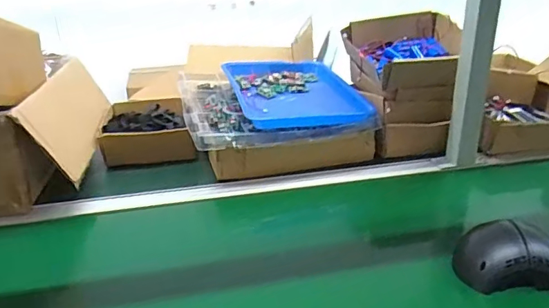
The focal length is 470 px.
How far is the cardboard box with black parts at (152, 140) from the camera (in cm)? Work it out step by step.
Opposite edges: (97, 140), (189, 133)
Real size ≈ 19.3 cm
Size in pixels = √((189 − 97)² + (140 − 133)²) = 92 px
Depth = focal length × real size ÷ size in pixels = 470 × 19.3 ÷ 92 = 98.6 cm
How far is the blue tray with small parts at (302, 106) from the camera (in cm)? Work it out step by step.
Opposite edges: (240, 108), (372, 104)
Real size ≈ 27.8 cm
Size in pixels = √((372 − 240)² + (108 − 104)²) = 132 px
Depth = focal length × real size ÷ size in pixels = 470 × 27.8 ÷ 132 = 99.0 cm
